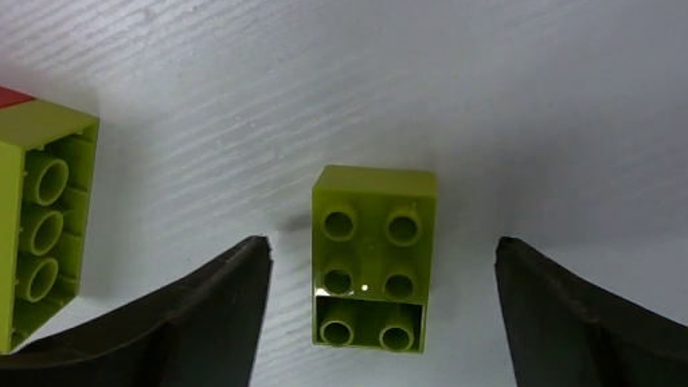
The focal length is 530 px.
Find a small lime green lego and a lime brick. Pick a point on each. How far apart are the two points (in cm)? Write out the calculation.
Small lime green lego: at (372, 214), depth ~ 13.2 cm
Lime brick: at (26, 156), depth ~ 13.3 cm
Difference across the image ~ 8.9 cm
Depth difference = 13.3 - 13.2 = 0.1 cm
Total distance = sqrt(difference across the image**2 + depth difference**2) = sqrt(8.9**2 + 0.1**2) = 8.9 cm
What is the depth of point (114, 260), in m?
0.167
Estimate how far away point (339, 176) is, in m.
0.141
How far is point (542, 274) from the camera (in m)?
0.110
